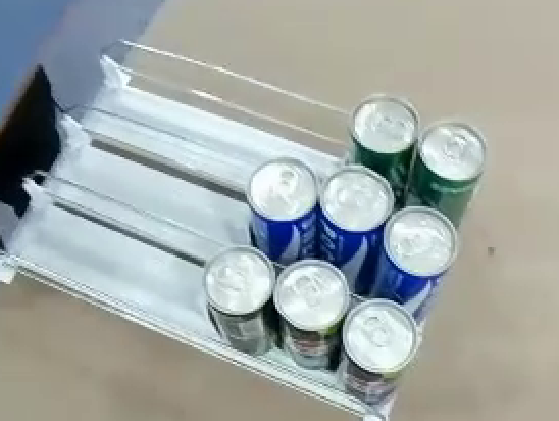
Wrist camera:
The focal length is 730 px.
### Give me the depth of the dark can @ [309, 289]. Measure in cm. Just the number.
50.4

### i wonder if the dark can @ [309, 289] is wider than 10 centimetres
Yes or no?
No

